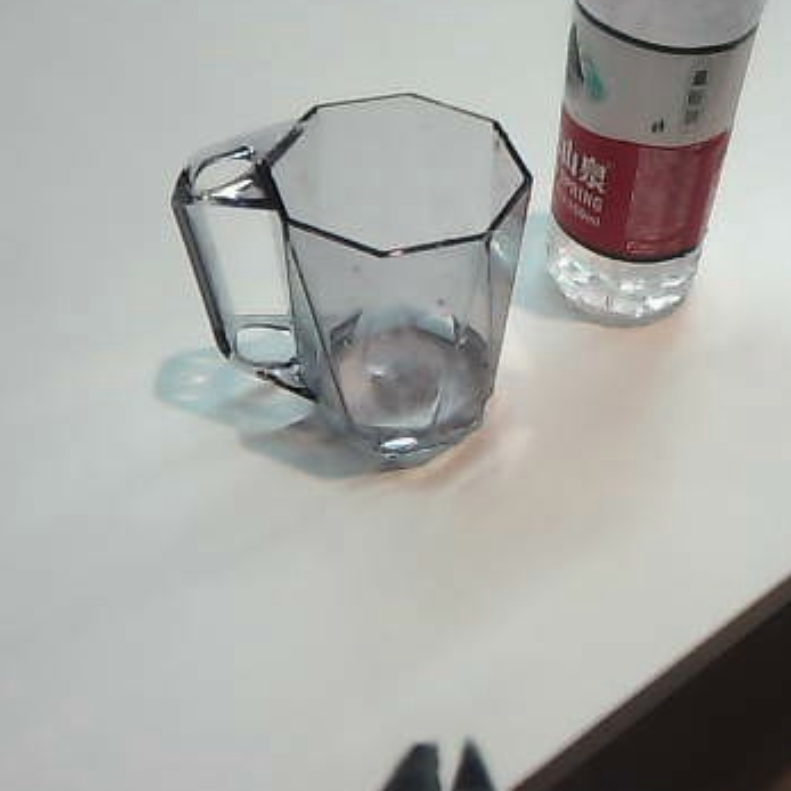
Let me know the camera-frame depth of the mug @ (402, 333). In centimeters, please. Around 31.8 cm
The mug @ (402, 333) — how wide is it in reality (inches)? Around 4.1 in
